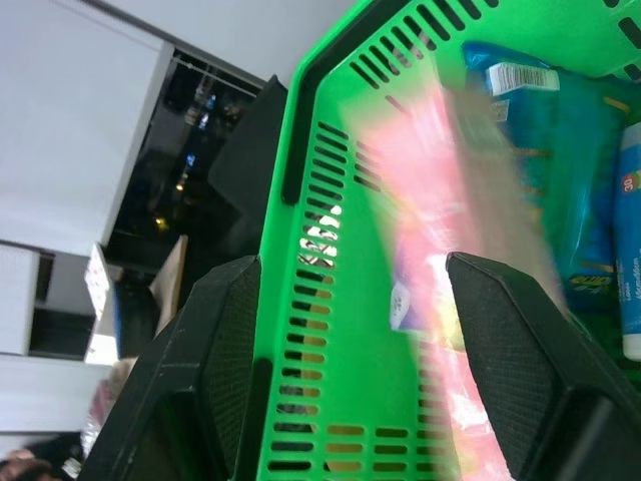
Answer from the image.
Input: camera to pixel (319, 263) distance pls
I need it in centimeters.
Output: 32.9 centimeters
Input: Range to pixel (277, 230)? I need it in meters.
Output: 0.320 meters
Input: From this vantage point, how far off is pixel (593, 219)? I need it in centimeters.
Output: 23.0 centimeters
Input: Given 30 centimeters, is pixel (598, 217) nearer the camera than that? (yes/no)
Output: yes
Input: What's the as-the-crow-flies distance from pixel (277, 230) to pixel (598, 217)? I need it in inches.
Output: 8.6 inches
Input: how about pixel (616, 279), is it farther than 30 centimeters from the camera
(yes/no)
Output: no
